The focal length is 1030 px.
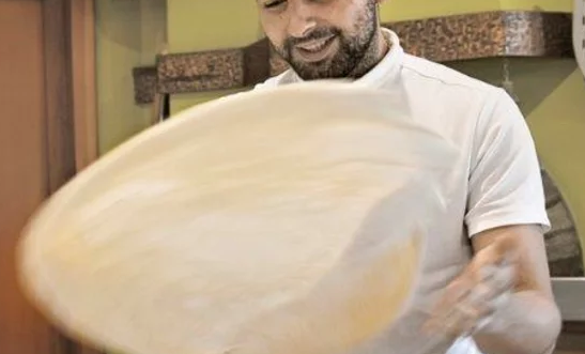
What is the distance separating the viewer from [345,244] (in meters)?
1.05

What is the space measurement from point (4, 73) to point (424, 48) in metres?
1.30

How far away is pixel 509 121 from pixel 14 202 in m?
2.04

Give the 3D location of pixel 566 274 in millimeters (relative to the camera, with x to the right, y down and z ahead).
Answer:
(685, 249, 2703)

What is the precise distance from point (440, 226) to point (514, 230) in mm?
96

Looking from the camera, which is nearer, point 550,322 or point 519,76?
point 550,322

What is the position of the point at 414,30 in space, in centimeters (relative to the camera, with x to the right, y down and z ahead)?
(31, -37, 273)

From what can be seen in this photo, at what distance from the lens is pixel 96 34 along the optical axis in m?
3.17

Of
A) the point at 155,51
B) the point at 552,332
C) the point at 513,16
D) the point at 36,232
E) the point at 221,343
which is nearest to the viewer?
the point at 36,232

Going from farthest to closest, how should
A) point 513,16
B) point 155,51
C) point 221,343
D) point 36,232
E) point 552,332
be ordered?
point 155,51 → point 513,16 → point 552,332 → point 221,343 → point 36,232

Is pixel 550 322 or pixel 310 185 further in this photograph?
pixel 550 322

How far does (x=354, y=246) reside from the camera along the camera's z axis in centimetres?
105

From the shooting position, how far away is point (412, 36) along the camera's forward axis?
2732mm

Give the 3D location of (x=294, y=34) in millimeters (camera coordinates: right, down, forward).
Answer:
(1, -207, 1527)

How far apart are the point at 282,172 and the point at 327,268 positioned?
0.13 m

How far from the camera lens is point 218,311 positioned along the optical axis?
102 cm

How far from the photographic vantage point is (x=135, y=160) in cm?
84

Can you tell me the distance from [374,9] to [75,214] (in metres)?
0.82

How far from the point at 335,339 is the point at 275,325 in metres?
0.06

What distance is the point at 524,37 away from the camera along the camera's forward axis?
8.74ft

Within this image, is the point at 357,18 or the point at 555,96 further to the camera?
the point at 555,96

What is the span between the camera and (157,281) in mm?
975

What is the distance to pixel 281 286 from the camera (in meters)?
1.06
